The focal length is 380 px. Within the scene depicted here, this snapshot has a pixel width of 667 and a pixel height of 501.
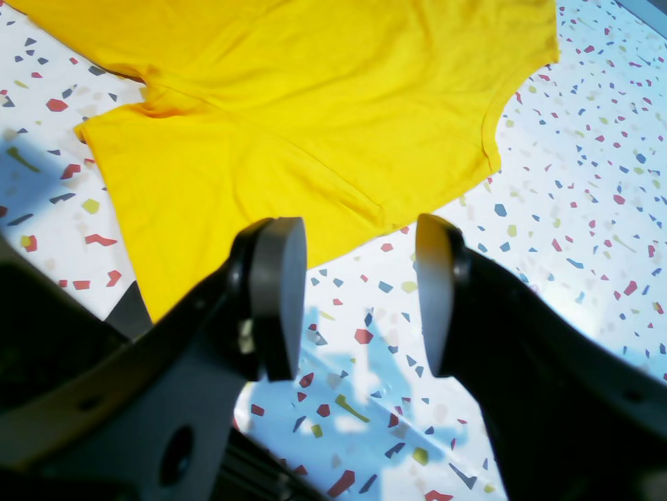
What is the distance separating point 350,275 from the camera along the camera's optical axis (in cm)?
33.2

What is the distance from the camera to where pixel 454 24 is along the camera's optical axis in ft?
1.524

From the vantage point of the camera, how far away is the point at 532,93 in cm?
45.3

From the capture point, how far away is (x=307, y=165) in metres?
0.357

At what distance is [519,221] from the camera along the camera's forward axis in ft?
1.267

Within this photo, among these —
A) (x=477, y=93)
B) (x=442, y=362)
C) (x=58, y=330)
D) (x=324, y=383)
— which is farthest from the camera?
(x=58, y=330)

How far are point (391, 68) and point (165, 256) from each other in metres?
0.308

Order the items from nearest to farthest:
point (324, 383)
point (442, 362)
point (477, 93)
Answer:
point (442, 362) < point (324, 383) < point (477, 93)

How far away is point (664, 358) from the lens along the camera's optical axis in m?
0.359

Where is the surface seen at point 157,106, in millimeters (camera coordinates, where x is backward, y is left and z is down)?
(-344, 154, -126)

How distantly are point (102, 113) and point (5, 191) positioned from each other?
0.096 meters

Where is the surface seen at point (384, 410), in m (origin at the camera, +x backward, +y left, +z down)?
(-0.300, -0.041, 0.127)

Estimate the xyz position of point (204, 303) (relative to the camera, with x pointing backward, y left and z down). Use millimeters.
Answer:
(-81, 26, 11)

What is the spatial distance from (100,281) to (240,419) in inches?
5.73

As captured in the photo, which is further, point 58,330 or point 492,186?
point 58,330

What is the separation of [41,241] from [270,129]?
0.665 ft

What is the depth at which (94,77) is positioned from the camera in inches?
13.72

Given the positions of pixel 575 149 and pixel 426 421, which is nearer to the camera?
pixel 426 421

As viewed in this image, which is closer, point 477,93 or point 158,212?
point 158,212

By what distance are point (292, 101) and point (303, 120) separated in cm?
2.4

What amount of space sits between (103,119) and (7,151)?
0.073 metres

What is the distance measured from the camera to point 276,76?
15.24 inches

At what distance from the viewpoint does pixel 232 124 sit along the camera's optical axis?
1.173 ft
